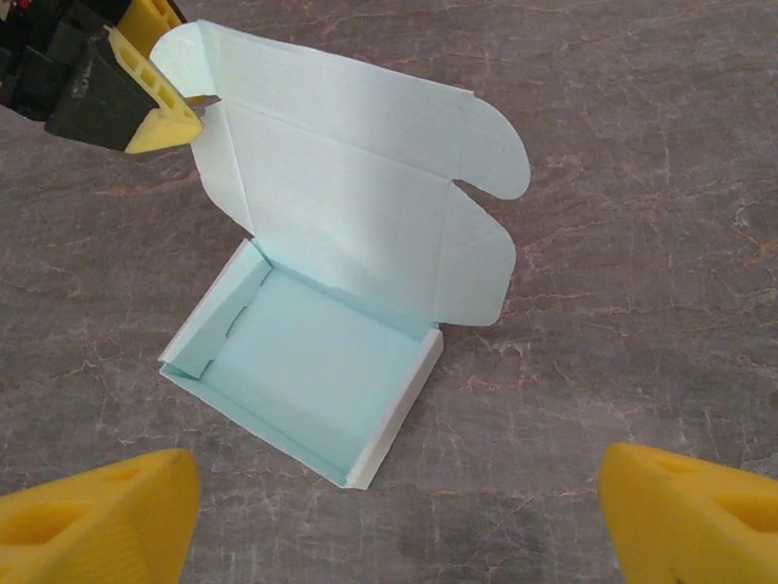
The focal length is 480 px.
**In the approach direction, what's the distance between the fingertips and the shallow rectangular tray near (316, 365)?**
0.202 meters

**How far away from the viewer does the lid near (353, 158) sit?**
0.227 meters

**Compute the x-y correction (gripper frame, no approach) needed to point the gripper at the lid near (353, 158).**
left: 0.020 meters; up: 0.029 meters

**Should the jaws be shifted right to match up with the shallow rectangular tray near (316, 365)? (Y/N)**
N

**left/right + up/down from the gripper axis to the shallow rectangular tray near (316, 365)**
left: 0.053 meters; down: 0.118 meters

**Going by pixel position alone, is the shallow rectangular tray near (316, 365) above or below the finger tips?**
above

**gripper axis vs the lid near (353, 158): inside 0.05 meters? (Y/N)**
Y

